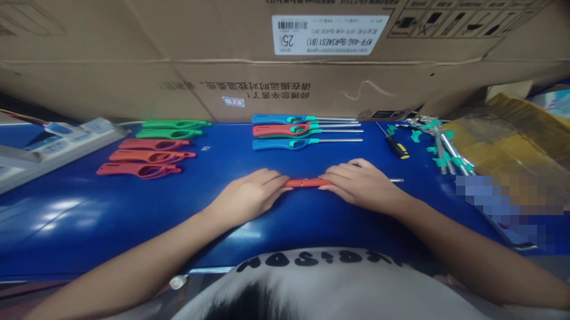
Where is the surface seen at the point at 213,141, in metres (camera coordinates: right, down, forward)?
(-0.184, -0.058, 0.346)

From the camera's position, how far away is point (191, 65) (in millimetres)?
235

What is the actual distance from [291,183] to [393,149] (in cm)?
27.4

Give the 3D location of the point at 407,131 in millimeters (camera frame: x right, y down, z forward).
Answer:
(313, -100, 378)

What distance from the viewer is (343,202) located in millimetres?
251

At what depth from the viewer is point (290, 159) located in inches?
13.13

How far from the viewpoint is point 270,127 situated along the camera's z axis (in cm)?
33.2

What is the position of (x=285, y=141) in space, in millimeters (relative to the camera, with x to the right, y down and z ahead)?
(-10, -58, 338)

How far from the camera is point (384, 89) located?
0.939 ft

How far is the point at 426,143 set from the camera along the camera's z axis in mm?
369

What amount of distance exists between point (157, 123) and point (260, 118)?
25.7 cm

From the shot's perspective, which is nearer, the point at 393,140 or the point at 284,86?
the point at 284,86

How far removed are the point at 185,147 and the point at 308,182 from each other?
0.300 metres

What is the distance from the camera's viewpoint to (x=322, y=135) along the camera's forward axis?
35.5 centimetres

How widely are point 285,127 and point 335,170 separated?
176 mm

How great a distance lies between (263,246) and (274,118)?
34.3 cm

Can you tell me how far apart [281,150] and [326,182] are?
0.478ft

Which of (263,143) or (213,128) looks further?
(213,128)

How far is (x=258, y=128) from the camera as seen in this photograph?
0.328 m

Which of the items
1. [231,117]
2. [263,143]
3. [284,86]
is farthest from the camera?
[231,117]

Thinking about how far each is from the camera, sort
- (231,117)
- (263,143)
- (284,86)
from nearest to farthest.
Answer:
(284,86), (263,143), (231,117)

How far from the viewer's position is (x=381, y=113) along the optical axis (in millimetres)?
367
